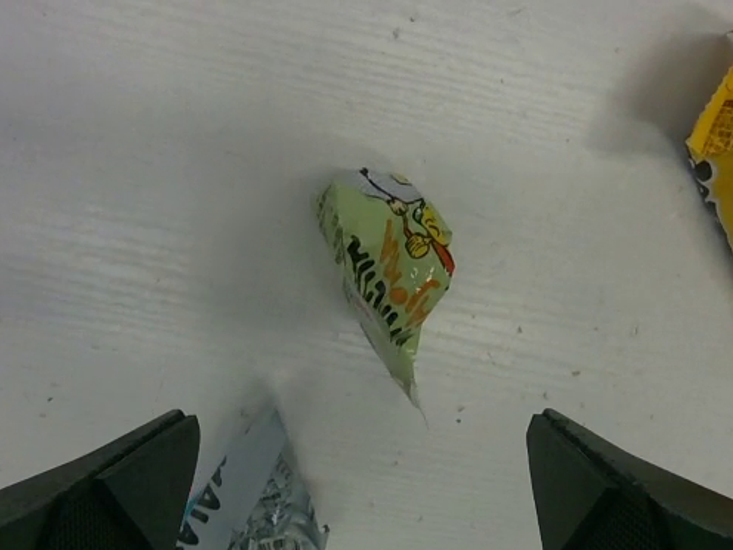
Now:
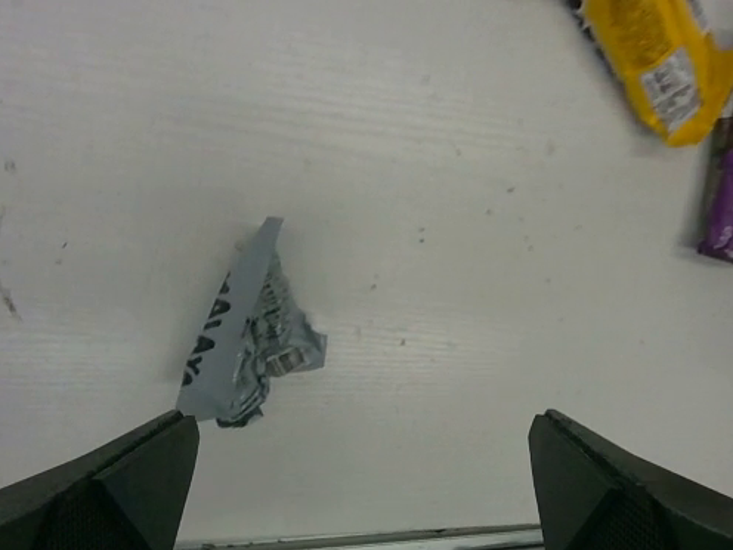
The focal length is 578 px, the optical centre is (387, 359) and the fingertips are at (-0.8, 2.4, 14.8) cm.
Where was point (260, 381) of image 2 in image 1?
out of view
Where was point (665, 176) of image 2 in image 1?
out of view
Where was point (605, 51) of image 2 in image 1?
[728, 232]
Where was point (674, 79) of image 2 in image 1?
out of view
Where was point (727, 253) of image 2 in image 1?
out of view
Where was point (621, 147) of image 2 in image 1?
[725, 333]
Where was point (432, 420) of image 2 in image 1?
out of view
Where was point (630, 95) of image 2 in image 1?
out of view
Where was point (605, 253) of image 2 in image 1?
[677, 446]
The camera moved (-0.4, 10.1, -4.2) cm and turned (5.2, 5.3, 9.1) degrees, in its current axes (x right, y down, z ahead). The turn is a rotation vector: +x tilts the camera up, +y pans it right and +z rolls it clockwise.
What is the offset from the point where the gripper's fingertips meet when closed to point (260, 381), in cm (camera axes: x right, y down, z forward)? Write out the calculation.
In image 1: out of view, so can't triangulate
Estimated depth: about 25.6 cm
Right of the camera = (x - centre x) * depth / focal length = (260 - 387) * 25.6 / 578 = -5.6 cm
Down from the camera = (y - centre y) * depth / focal length = (381 - 359) * 25.6 / 578 = 1.0 cm
Offset = (right, down, depth) - fingertips = (-5.6, 1.0, 25.6) - (-0.8, 2.4, 14.8) = (-4.8, -1.4, 10.8) cm
Would closing now pinch that exact spot? no
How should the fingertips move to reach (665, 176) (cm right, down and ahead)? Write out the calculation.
In image 1: out of view, so can't triangulate
Estimated depth: about 30.6 cm
Right of the camera: about 14.9 cm
Down from the camera: about -9.8 cm
Offset = (right, down, depth) - fingertips = (14.9, -9.8, 30.6) - (-0.8, 2.4, 14.8) = (15.7, -12.2, 15.8) cm
Would closing now pinch that exact spot? no
